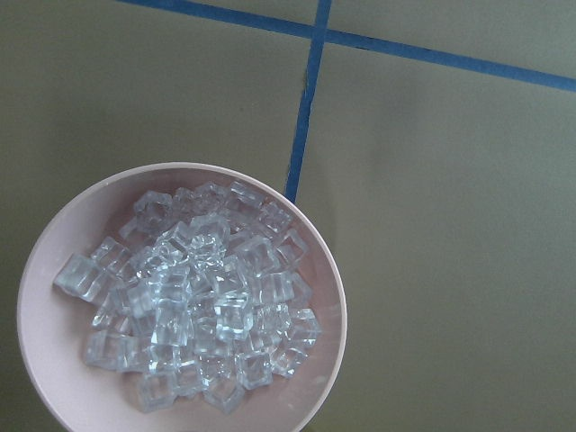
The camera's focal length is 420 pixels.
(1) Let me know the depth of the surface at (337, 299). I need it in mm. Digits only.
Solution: 266
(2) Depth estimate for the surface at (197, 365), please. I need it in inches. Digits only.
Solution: 12
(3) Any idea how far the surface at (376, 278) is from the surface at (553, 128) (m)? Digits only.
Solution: 0.20
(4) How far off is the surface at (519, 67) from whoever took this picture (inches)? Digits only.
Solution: 13
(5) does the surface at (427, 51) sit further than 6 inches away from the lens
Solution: Yes
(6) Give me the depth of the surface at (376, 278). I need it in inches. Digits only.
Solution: 14
